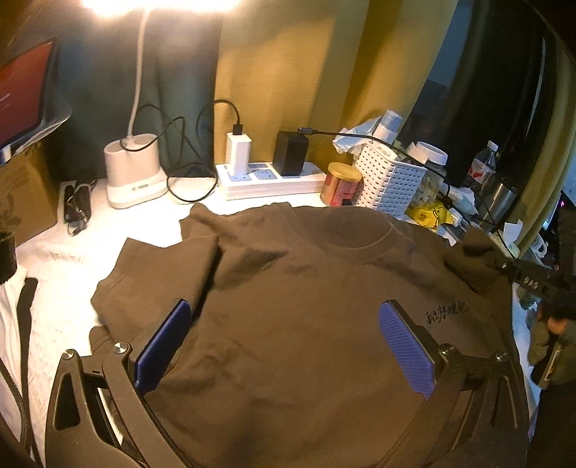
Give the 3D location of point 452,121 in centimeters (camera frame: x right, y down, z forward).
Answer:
(68.8, -48.1, 62.7)

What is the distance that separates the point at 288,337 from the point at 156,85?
1.149ft

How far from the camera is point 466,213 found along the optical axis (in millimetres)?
389

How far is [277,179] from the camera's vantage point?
332 millimetres

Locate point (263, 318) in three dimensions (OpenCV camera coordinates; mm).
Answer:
(-20, 74, 192)

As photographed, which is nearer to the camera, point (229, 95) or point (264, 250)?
point (264, 250)

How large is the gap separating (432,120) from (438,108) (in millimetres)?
70

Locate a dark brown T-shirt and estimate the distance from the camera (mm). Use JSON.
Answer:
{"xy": [288, 306], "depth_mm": 205}

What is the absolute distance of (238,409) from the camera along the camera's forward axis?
12.8 cm

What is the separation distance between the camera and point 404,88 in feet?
0.826

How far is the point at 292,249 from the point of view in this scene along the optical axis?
0.257 m

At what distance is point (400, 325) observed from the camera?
0.082 meters

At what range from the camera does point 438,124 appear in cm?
61.5

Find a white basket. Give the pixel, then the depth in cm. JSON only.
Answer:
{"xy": [389, 180], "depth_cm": 29.2}

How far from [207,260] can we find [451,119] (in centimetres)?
100.6

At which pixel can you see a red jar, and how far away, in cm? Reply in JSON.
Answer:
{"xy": [342, 184], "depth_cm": 32.2}

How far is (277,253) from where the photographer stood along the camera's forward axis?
24.3cm

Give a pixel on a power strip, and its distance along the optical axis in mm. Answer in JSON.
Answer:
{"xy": [266, 178], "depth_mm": 327}

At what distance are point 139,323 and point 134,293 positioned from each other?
41 mm

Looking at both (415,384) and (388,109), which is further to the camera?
(388,109)

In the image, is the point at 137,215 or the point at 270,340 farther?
the point at 137,215
